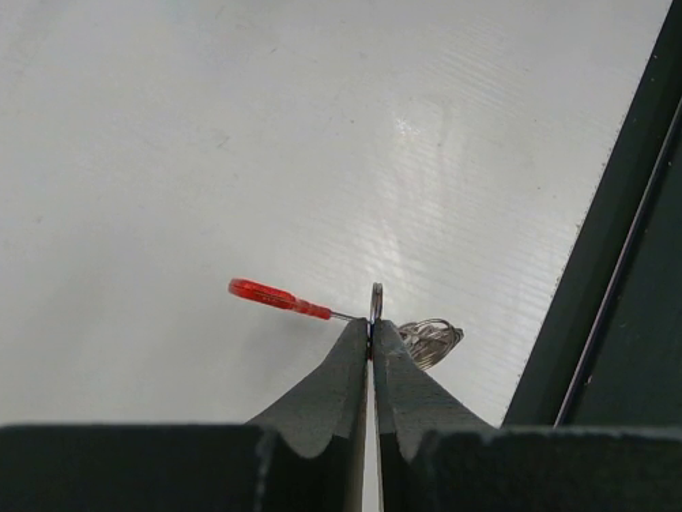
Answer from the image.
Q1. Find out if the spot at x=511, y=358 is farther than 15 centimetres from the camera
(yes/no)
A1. Yes

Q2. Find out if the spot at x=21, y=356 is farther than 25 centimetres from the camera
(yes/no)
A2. Yes

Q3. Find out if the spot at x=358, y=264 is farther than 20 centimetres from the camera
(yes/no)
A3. Yes

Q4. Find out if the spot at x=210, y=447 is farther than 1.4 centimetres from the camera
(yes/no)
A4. Yes

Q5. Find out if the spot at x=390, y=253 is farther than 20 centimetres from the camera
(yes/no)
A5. Yes

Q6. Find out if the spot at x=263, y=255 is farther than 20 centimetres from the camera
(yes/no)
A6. Yes

